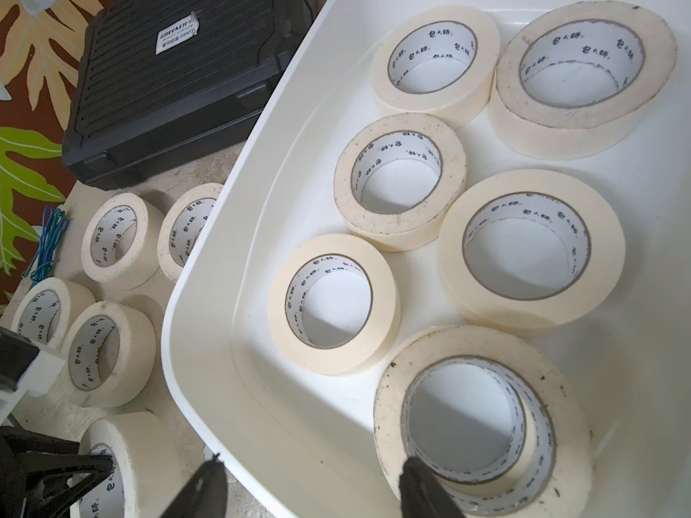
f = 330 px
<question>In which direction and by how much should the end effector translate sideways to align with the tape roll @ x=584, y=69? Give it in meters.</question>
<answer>For the tape roll @ x=584, y=69: 0.244 meters to the right.</answer>
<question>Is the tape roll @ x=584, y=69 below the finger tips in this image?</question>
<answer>No.</answer>
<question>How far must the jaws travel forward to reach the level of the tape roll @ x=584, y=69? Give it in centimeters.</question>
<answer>About 28.3 centimeters.</answer>
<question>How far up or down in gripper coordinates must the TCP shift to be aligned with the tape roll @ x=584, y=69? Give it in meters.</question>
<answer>The gripper's vertical error to the tape roll @ x=584, y=69, expressed in its own frame, is 0.123 meters up.</answer>
